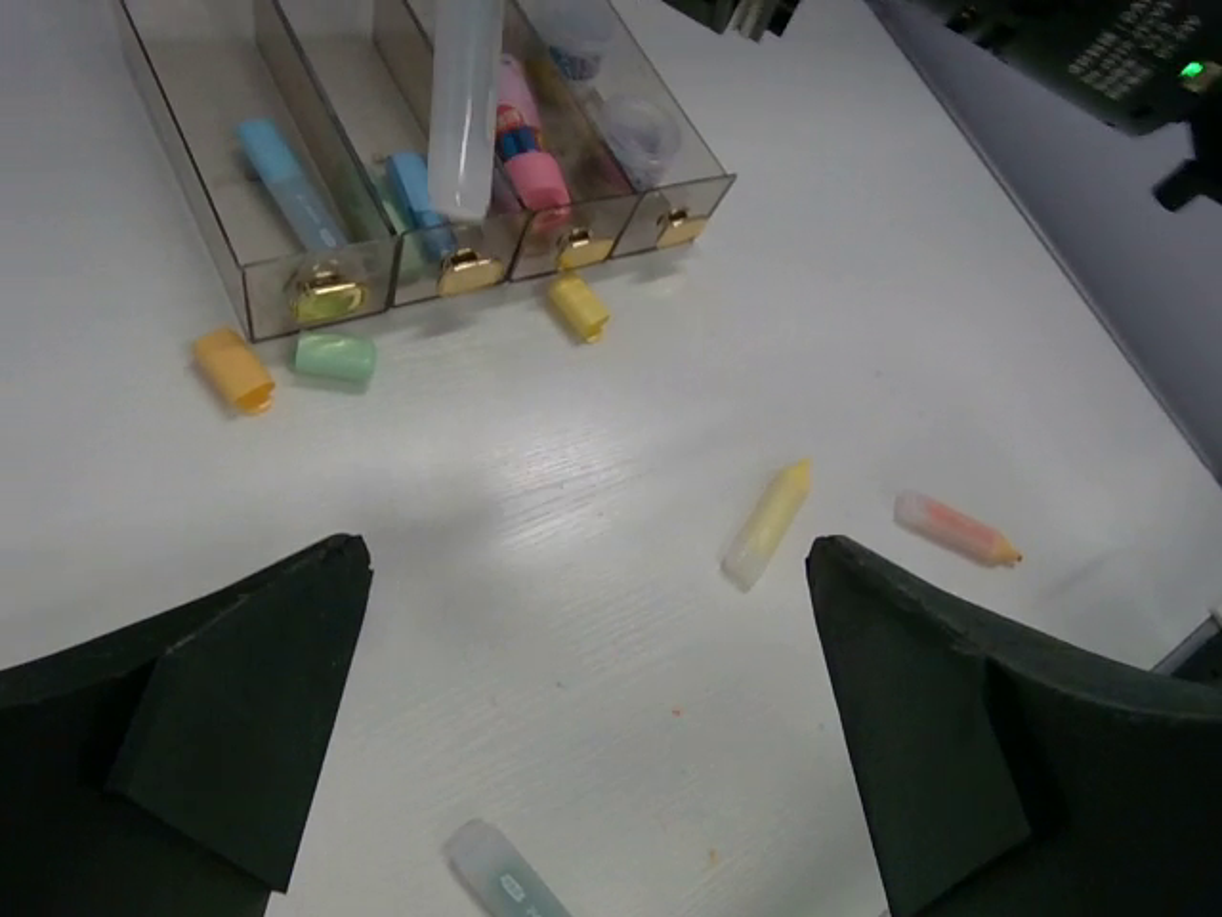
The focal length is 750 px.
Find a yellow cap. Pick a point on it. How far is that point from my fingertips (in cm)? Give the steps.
Where the fingertips would meet: pixel (587, 551), depth: about 14.9 cm
Yellow cap: pixel (569, 295), depth: about 46.7 cm
Ahead = object depth - fingertip depth = 46.7 - 14.9 = 31.8 cm
Right of the fingertips: about -2.4 cm
Down from the fingertips: about -12.5 cm
Distance = sqrt(ahead^2 + right^2 + down^2) = sqrt(31.8^2 + (-2.4)^2 + (-12.5)^2) = 34.3 cm
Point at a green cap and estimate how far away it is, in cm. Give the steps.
Pixel: (329, 354)
Opposite edges: (296, 349), (375, 362)
Size in pixels = sqrt((375 - 296)^2 + (362 - 349)^2) = 80 px
Physical size: about 3.9 cm
Depth = focal length * physical size / size in pixels = 750 * 3.9 / 80 = 36.6 cm
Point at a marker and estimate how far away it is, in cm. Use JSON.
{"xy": [277, 167], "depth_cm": 42.1}
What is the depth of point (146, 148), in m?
0.420
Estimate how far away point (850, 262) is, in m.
0.604
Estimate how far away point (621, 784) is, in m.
0.368
